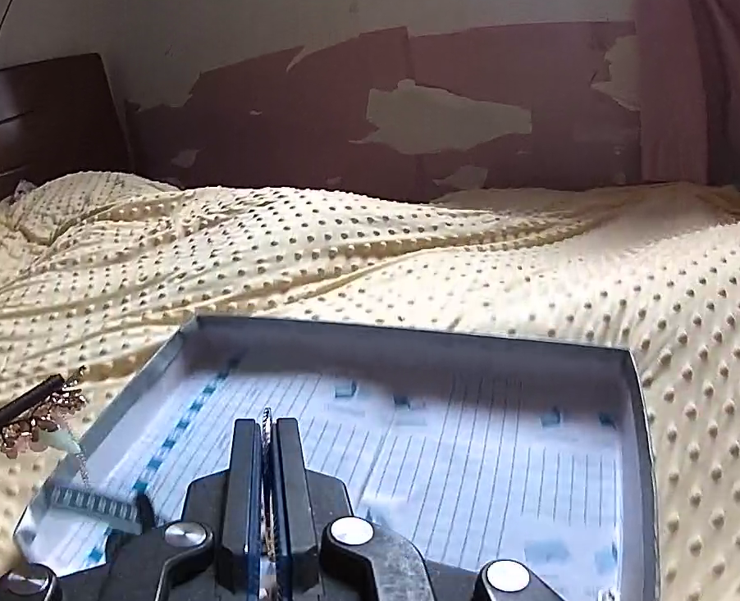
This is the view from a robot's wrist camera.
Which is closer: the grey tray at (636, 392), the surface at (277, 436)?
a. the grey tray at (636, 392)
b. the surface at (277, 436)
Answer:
b.
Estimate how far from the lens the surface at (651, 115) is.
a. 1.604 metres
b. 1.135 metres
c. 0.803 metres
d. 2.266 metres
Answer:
c.
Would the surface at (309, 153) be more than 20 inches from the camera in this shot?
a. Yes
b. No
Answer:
a.
